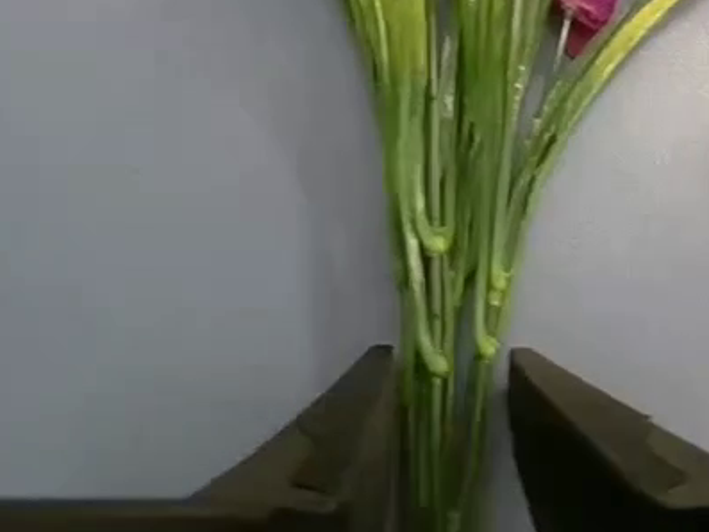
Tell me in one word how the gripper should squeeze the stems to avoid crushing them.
Gently
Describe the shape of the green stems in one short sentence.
They are long and thin, fanning out toward the top.
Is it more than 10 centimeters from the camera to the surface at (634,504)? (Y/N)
N
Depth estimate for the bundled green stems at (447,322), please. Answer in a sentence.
The bundled green stems at (447,322) appears at a camera distance of 10.2 centimeters.
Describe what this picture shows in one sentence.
A bunch of green stems with a bit of magenta at the upper right lies against a plain grey surface, with the stems' lower ends between two dark gripper fingers.
